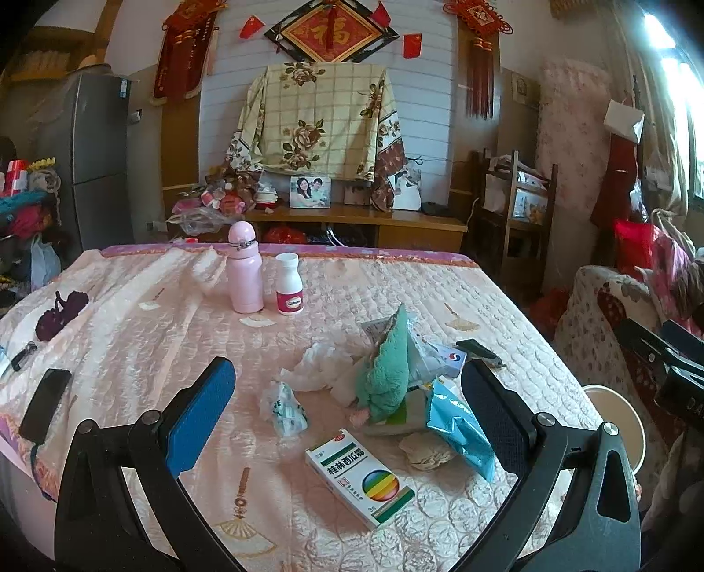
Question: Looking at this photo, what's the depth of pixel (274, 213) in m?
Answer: 1.47 m

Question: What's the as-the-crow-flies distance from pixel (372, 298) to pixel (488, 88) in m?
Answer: 1.85 m

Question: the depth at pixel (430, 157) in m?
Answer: 1.61 m

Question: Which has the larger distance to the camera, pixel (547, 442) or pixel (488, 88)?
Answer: pixel (488, 88)

